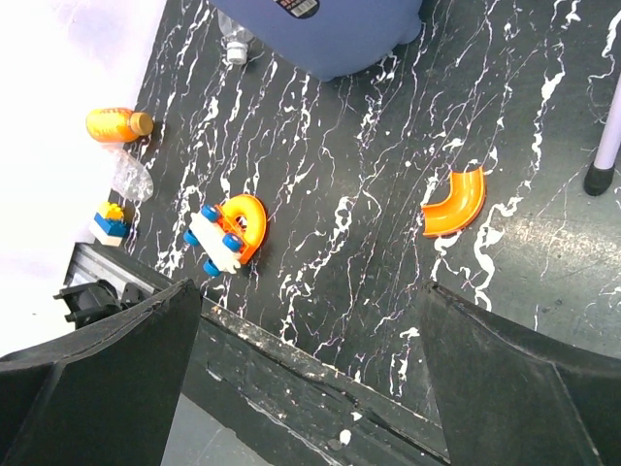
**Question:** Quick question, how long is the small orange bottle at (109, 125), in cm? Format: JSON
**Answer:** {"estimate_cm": 12.4}

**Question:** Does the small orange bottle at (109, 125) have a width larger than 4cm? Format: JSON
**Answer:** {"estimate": true}

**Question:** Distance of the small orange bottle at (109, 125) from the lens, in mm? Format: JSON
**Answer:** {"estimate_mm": 692}

